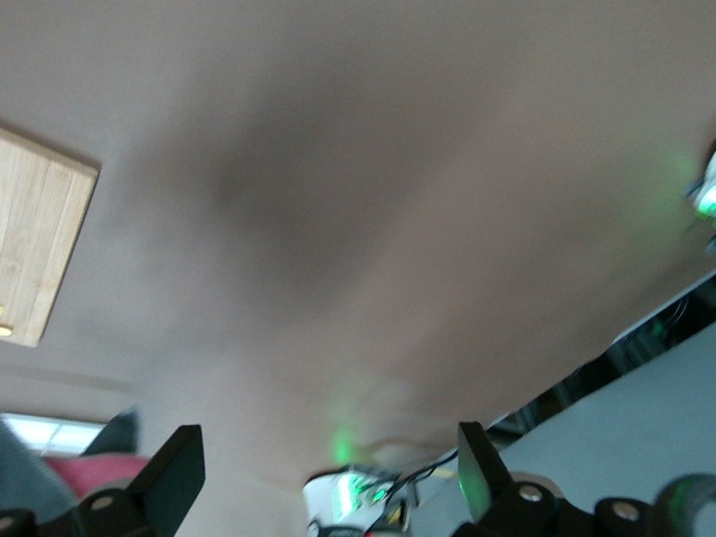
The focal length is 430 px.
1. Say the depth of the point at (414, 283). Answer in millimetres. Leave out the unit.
619
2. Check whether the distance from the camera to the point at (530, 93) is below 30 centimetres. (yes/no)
no
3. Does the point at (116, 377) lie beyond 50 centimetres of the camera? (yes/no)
yes
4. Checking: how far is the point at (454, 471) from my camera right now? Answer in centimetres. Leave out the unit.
107.3
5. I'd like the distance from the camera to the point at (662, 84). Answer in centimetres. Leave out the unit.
45.1
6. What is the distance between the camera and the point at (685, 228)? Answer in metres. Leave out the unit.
0.594
